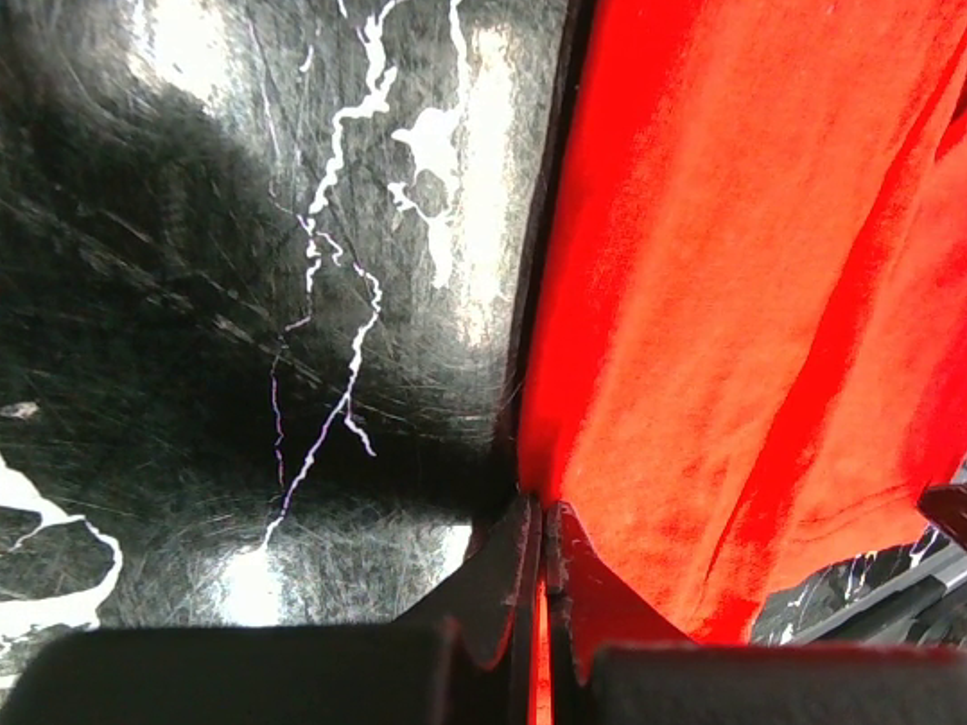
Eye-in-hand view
Would the red cloth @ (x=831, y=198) remain out ahead of the end effector after it moves 14 cm forward? (yes/no)
No.
distance left right from fingers to the red cloth (cm)? Number only. Count right as positive.
+6.6
